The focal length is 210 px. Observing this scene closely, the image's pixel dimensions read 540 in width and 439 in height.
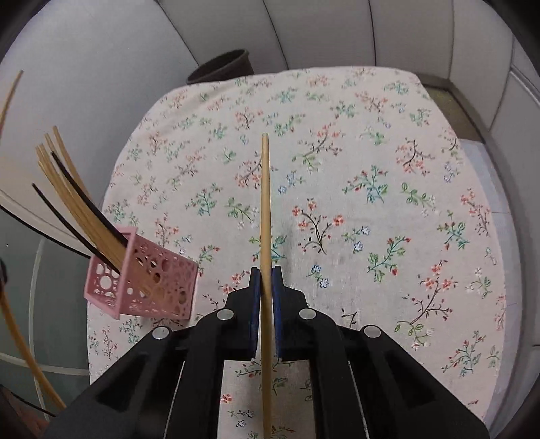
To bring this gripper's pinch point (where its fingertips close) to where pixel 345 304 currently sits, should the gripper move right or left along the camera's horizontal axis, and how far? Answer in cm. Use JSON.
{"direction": "right", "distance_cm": 6.9}

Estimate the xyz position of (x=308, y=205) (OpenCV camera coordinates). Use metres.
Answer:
(0.044, -0.019, 0.215)

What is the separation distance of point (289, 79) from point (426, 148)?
10.59 inches

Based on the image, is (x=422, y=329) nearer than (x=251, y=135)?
Yes

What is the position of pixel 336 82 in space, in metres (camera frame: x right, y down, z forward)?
(0.120, -0.241, 0.281)

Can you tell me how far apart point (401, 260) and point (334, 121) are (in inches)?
7.77

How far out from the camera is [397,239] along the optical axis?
0.171 m

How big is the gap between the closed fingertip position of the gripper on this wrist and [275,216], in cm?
10.4

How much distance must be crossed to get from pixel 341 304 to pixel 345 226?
2.95 inches

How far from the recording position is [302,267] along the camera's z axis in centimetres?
19.2

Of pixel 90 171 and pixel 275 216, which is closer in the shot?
pixel 275 216

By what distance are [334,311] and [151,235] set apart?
0.259m

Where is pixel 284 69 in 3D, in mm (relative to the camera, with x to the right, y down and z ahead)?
(81, -691, 744)

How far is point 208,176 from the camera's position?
0.912 feet

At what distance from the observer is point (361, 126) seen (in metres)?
0.232

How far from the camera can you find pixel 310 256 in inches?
7.64

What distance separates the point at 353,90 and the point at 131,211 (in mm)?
428

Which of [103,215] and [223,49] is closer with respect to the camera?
[103,215]

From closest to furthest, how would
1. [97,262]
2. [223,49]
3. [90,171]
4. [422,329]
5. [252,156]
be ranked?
[422,329], [97,262], [252,156], [90,171], [223,49]

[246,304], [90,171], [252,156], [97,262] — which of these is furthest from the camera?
[90,171]

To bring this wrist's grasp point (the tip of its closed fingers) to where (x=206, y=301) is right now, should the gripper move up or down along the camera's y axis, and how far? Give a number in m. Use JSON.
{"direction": "down", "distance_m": 0.048}

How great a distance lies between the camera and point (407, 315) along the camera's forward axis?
13.9cm

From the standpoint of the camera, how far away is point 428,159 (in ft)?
0.607

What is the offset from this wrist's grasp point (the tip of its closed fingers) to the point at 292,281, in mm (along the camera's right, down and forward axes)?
(24, 18, 61)

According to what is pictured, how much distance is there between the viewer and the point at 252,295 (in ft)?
0.314

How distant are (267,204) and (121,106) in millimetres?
637

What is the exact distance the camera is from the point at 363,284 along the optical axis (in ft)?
0.546
